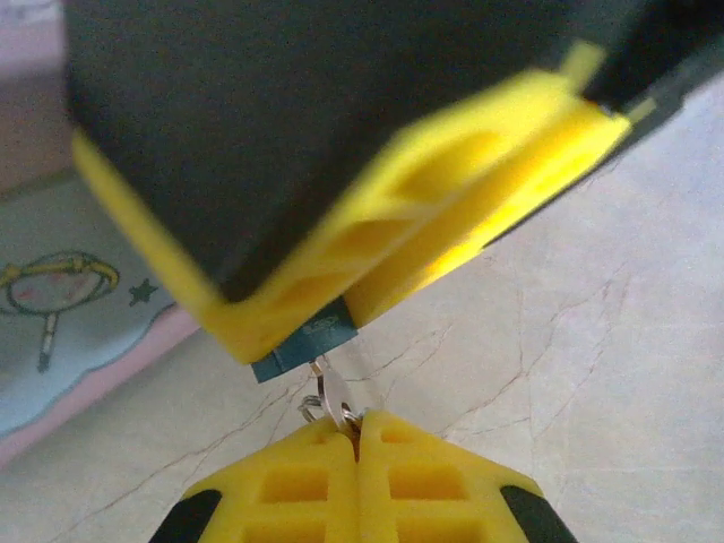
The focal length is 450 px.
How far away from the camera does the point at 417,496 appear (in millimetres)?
73

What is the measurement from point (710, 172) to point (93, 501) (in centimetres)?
27.9

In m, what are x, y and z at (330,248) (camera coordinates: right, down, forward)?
(-0.002, -0.002, 0.044)

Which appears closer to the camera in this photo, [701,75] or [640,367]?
[701,75]

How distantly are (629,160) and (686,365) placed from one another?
0.115m

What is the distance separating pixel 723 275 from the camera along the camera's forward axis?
17.0 centimetres

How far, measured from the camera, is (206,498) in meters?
0.062

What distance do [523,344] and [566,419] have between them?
2.5cm

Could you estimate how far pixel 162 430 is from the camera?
0.359 feet

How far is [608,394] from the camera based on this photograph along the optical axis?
0.131m

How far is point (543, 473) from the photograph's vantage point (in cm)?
11.4

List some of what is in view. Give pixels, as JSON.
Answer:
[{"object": "thin dark metal key", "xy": [330, 397]}]

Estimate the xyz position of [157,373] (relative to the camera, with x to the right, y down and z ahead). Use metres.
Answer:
(-0.053, 0.027, 0.119)

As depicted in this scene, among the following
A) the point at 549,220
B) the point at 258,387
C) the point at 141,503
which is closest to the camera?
the point at 141,503

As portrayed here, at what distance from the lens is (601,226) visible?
179 mm

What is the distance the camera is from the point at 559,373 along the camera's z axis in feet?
0.437

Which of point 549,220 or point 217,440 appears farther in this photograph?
point 549,220
